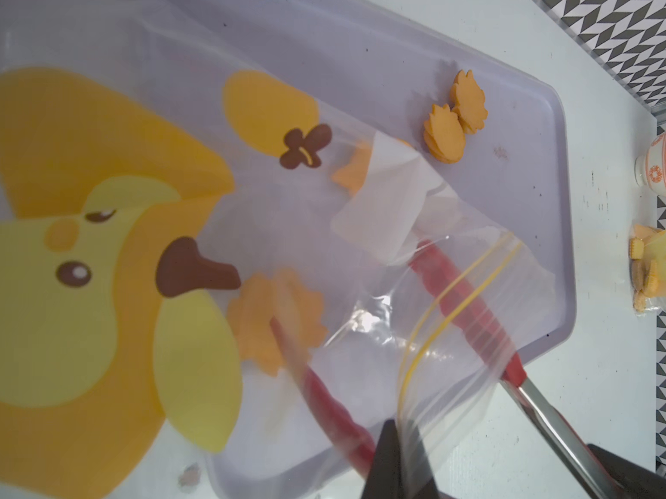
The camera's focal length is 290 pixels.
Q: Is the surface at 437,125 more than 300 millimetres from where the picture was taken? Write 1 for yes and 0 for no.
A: 0
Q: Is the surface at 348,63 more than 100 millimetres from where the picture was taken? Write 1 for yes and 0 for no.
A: 1
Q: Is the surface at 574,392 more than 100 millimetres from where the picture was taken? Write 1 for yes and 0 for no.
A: 1
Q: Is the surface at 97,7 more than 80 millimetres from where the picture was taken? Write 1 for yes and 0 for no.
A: 1
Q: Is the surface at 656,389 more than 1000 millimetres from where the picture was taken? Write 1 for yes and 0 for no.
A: 0
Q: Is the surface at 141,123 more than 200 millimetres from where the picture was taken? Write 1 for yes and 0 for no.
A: 0
